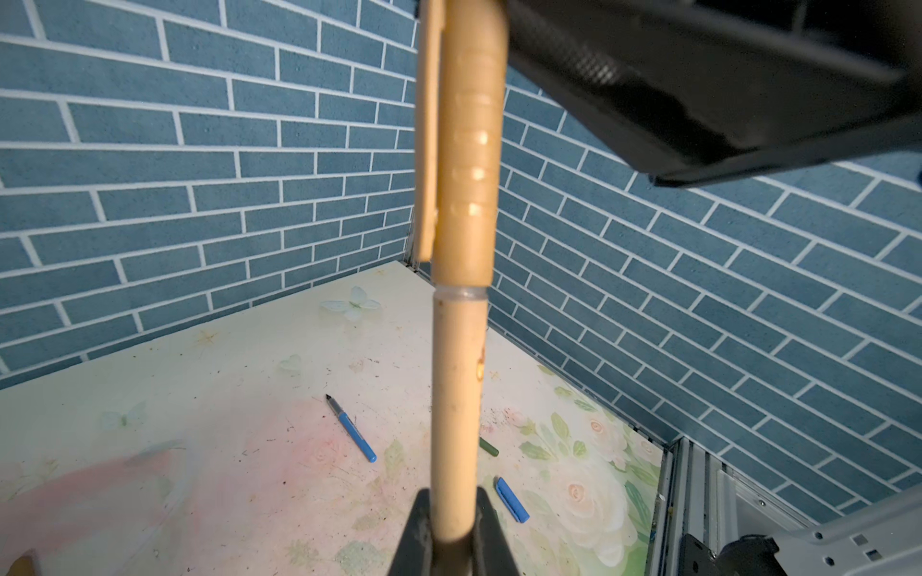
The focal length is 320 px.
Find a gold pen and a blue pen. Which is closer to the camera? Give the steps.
Gold pen: pixel (466, 27), depth: about 5.1 cm
Blue pen: pixel (334, 404), depth: about 47.6 cm
Depths: 5.1 < 47.6
Answer: gold pen
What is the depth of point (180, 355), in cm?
47.3
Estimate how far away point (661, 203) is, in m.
0.54
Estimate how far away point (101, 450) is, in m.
0.36
